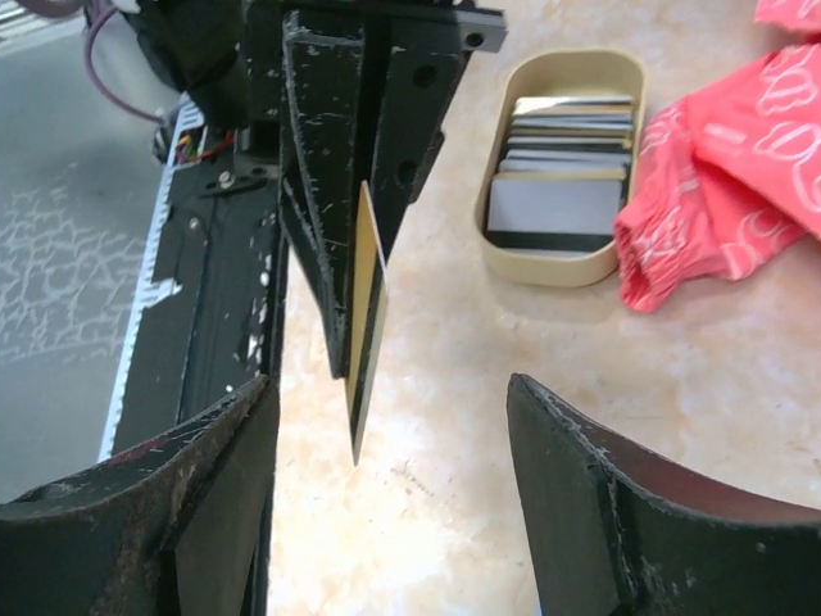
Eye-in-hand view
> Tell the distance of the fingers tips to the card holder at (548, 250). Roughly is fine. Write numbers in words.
Twenty-five centimetres
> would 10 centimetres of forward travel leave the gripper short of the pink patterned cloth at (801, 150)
Yes
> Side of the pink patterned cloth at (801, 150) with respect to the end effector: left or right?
Right
